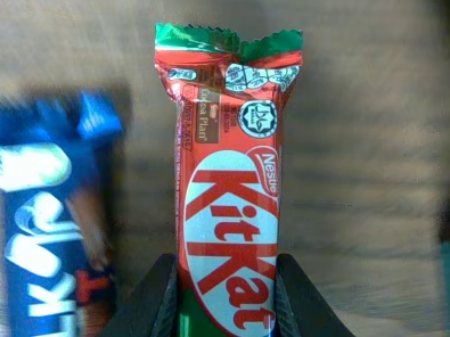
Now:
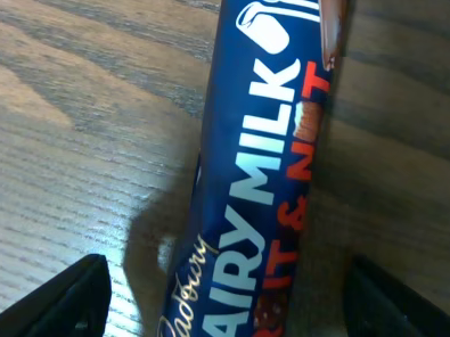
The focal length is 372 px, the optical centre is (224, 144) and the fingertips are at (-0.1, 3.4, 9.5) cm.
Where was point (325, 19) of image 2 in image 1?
[86, 234]
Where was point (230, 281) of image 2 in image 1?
out of view
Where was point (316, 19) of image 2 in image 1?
[78, 238]
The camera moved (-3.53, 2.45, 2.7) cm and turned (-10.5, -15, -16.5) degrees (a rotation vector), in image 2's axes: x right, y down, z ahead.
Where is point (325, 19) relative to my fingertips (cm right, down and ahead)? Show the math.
Match in image 1: (86, 234)
Lens distortion: small
Without the rotation = (86, 234) rotated by (10.5, 15, 16.5) degrees = (181, 136)
Parallax in x = 181 - 325 = -144 px
Pixels from centre = 181 - 224 = -43 px
Depth = (focal length × move right - pixels from centre × move ahead) / parallax = (372 × (-3.53) - (-43) × 2.7) / (-144) = (-1313.16 - (-116.1)) / (-144) = -1197.06 / (-144) = 8.3 cm
Right of the camera = (x - centre x) × depth / focal length = (325 - 224) × 8.3 / 372 = 2.3 cm
Down from the camera = (y - centre y) × depth / focal length = (19 - 144) × 8.3 / 372 = -2.8 cm
Offset = (right, down, depth) - fingertips = (2.3, -2.8, 8.3) - (-0.1, 3.4, 9.5) = (2.4, -6.2, -1.2) cm
Between the fingers? no
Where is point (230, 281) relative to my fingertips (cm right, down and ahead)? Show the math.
Match in image 1: out of view, so can't triangulate
Estimated depth ≈ 8.1 cm
Right of the camera = (x - centre x) × depth / focal length = (230 - 224) × 8.1 / 372 = 0.1 cm
Down from the camera = (y - centre y) × depth / focal length = (281 - 144) × 8.1 / 372 = 3.0 cm
Offset = (right, down, depth) - fingertips = (0.1, 3.0, 8.1) - (-0.1, 3.4, 9.5) = (0.2, -0.4, -1.4) cm
Between the fingers? yes
